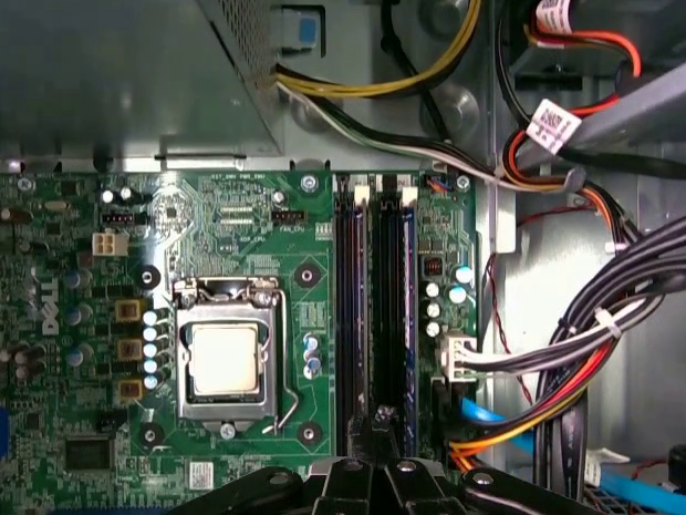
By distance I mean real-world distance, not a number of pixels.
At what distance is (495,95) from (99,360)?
0.754 feet

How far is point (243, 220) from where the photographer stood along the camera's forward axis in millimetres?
207

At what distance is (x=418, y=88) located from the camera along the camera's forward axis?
0.181 meters

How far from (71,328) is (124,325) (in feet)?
0.084

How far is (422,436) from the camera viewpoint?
0.203m

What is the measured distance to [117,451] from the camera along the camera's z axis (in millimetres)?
206

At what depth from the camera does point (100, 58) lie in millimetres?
110

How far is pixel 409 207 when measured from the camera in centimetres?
18.7

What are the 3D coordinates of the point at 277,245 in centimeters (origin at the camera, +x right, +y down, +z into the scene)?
(-3.1, -0.6, 20.8)

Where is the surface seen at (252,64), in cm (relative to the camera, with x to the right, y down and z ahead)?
(-2.9, -6.2, 14.1)

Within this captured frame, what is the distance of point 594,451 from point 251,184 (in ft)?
0.603

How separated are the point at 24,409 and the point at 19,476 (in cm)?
3.2

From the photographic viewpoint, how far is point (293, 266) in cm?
20.8

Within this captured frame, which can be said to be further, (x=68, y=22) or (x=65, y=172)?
(x=65, y=172)

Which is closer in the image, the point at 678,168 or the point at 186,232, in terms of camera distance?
the point at 678,168

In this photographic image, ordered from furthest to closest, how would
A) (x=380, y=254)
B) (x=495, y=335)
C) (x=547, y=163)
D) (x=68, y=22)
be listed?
(x=495, y=335), (x=380, y=254), (x=547, y=163), (x=68, y=22)

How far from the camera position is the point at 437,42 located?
0.720 feet

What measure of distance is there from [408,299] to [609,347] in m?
0.077

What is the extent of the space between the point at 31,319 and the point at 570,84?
0.284 metres

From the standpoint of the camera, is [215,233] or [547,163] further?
[215,233]

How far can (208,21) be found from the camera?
3.66 inches

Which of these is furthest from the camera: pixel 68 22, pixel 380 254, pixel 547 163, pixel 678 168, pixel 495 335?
pixel 495 335

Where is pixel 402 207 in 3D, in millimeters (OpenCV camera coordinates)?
(26, -22, 192)
